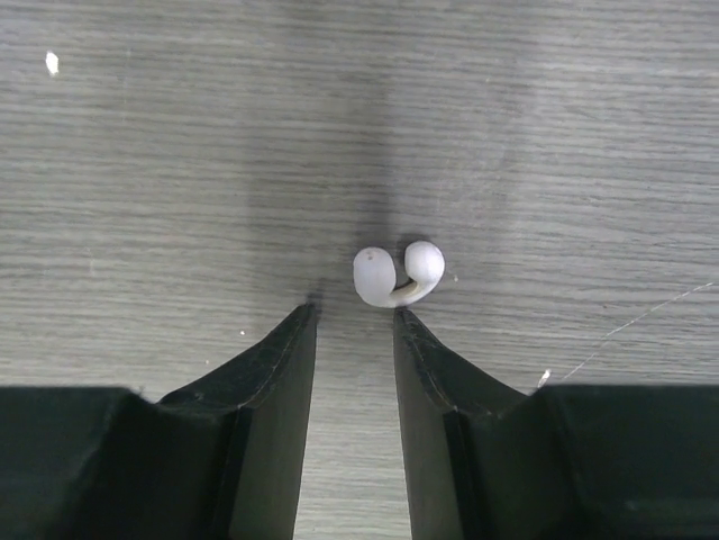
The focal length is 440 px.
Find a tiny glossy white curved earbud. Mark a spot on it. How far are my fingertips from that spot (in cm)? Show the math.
Where the fingertips would meet: pixel (352, 322), depth ≈ 14.9 cm
Tiny glossy white curved earbud: pixel (375, 276), depth ≈ 13.7 cm
Forward = object depth - fingertip depth = 13.7 - 14.9 = -1.2 cm
Right of the fingertips ≈ 0.7 cm
Down from the fingertips ≈ -1.6 cm
Straight-line distance = √(forward² + right² + down²) = √((-1.2)² + 0.7² + (-1.6)²) = 2.1 cm
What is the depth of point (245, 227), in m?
0.139
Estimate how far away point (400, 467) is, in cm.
17.8
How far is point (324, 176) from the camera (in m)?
0.133
